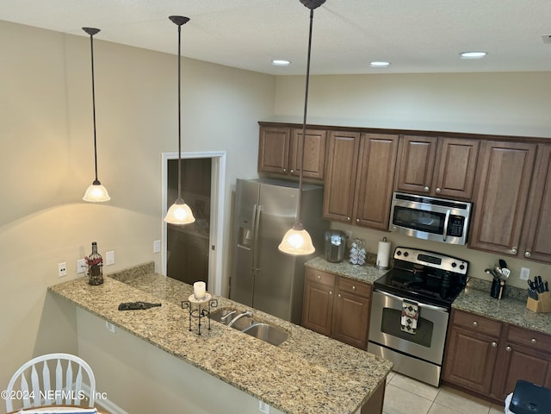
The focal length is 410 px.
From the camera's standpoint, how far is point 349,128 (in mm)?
4195

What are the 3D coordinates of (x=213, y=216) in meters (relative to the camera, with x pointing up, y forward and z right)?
(-0.10, 4.56, -0.69)

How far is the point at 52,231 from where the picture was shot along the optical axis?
3.02 metres

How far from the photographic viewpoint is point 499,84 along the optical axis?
370 cm

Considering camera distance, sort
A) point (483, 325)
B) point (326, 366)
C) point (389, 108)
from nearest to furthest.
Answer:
point (326, 366), point (483, 325), point (389, 108)

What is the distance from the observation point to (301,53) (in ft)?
10.1

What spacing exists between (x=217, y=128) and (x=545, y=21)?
301 cm

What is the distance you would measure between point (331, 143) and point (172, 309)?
240 cm

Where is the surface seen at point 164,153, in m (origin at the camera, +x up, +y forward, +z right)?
(0.48, 3.74, -1.01)

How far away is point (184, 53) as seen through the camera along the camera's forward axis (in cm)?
348

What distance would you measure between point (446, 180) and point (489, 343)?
4.76 ft

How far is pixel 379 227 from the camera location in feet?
13.6

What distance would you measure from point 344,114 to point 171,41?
223 cm

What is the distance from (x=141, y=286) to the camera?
3.55 m

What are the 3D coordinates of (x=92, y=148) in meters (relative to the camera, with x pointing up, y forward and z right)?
(0.45, 3.16, -1.41)

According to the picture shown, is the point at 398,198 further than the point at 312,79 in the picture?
No

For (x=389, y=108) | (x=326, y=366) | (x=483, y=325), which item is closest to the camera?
(x=326, y=366)

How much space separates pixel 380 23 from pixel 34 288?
2.88m

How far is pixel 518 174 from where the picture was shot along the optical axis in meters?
3.42

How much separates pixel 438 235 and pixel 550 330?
3.66ft

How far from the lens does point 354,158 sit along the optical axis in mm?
4219

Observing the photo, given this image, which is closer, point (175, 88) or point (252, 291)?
point (175, 88)
